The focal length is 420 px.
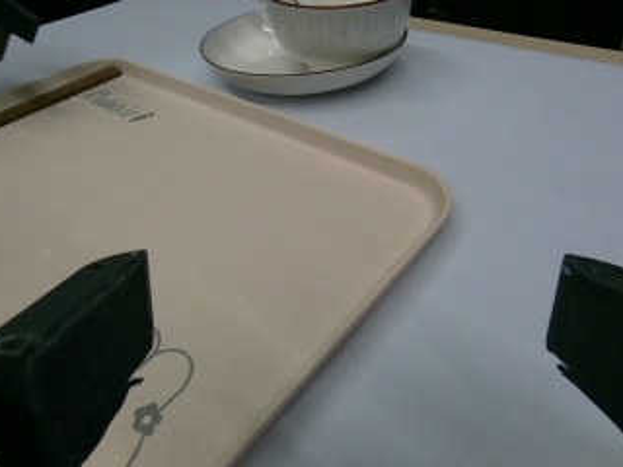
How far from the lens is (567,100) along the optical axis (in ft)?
1.041

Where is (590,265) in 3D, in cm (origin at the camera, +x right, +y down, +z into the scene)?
(5.4, 0.6, 8.3)

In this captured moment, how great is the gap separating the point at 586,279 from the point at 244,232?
6.96 inches

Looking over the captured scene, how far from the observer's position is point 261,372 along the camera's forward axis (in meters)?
0.174

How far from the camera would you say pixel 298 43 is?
33.2 centimetres

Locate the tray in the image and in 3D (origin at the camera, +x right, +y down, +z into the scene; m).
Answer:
(137, 195), at (-0.109, -0.024, 0.262)

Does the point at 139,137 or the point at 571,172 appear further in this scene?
the point at 139,137

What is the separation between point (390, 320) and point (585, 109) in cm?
23.5

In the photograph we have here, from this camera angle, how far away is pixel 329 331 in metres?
0.186

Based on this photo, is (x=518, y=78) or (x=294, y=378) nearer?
(x=294, y=378)

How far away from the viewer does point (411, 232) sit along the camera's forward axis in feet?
0.737

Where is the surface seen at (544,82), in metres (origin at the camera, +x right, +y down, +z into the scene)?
(0.186, -0.121, 0.339)

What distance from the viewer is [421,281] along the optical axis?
0.681 ft

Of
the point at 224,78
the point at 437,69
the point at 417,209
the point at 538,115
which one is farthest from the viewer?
the point at 437,69

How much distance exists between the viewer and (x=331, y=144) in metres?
0.278

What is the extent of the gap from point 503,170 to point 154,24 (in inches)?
16.86

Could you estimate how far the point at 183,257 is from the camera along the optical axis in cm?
22.2

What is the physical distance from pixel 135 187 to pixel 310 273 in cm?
13.5
